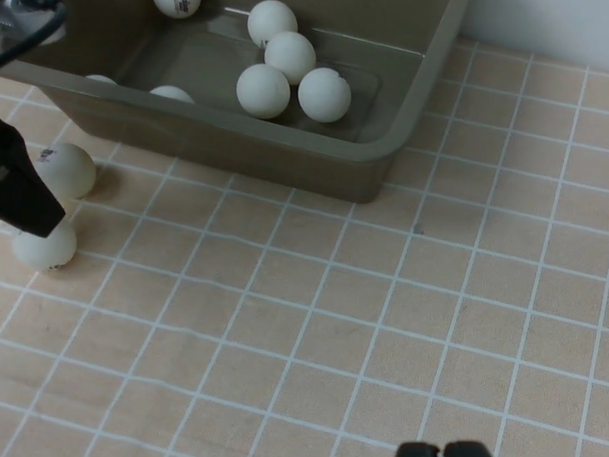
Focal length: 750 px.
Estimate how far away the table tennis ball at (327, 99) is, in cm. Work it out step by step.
True size: about 4.0 cm
Edge pixels: (305, 76), (343, 115)
Size in the image = sqrt((343 - 305)^2 + (115 - 76)^2) = 54 px
Depth = focal length * true size / size in the image = 750 * 4.0 / 54 = 55.6 cm
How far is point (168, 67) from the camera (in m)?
0.63
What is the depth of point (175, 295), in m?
0.52
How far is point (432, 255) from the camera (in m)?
0.53
